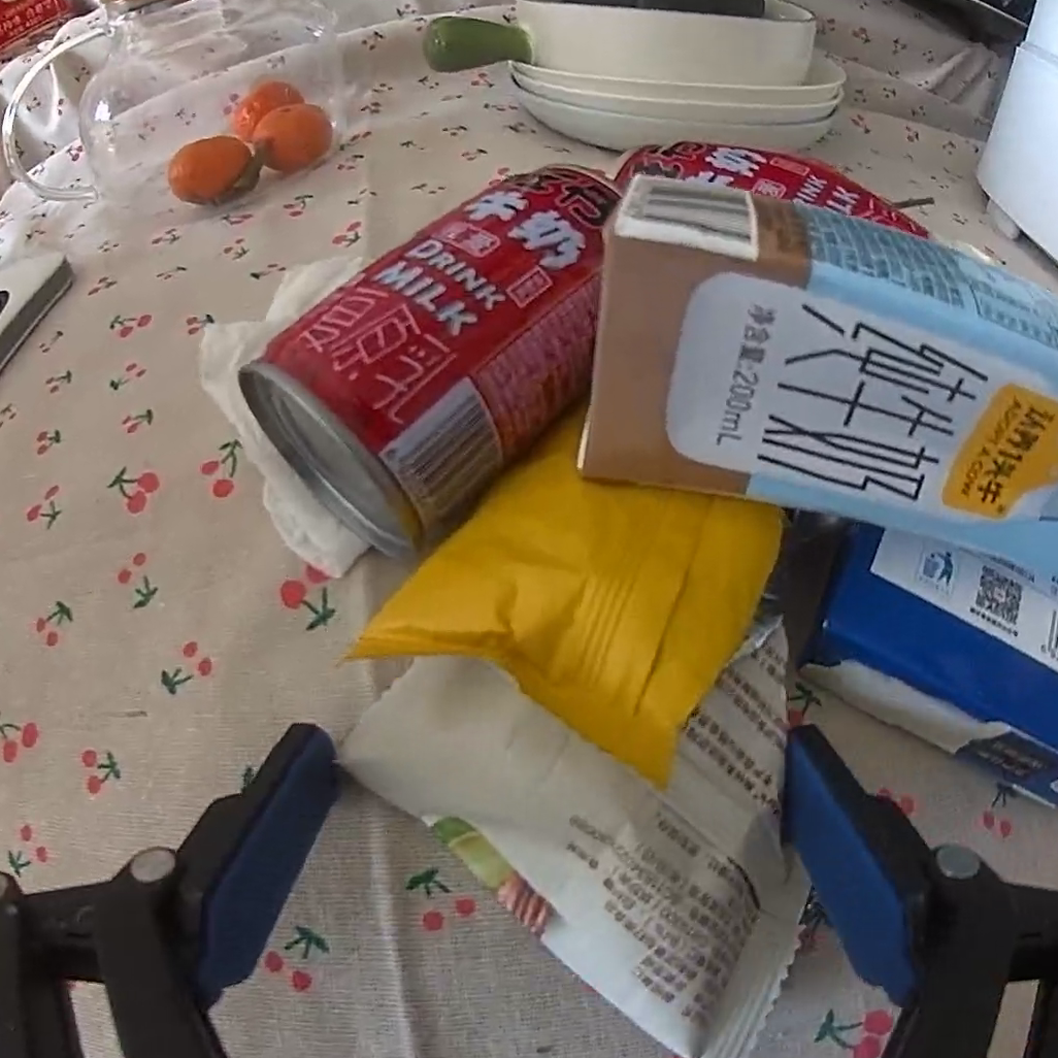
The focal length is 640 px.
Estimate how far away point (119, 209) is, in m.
0.23
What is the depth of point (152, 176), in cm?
25.1
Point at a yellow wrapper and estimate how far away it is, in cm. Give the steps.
Pixel: (617, 600)
Endpoints: (457, 529), (726, 663)
Size in the image = sqrt((726 - 457)**2 + (663 - 529)**2) = 301 px
Physical size ~ 5.1 cm
Depth = focal length * physical size / size in the image = 640 * 5.1 / 301 = 10.8 cm
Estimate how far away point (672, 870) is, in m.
0.09
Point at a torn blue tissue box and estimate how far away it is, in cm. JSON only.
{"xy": [1029, 674], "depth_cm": 10.0}
